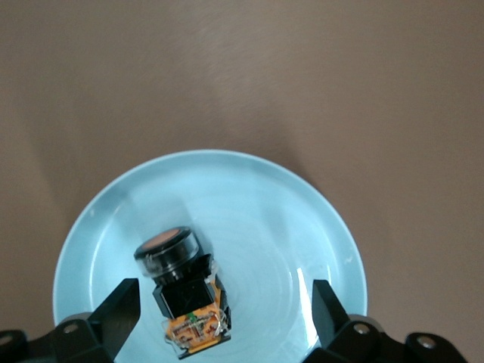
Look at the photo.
Operator: With depth held fixed, what translation aligns the gripper with the blue plate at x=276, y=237? A rough figure will do. Answer in a sentence.
Robot: Go 30 mm right and 27 mm up.
Operator: how far ahead of the gripper tips is the blue plate along its axis
A rough figure will do. Tell me briefly.
Robot: Approx. 23 mm.
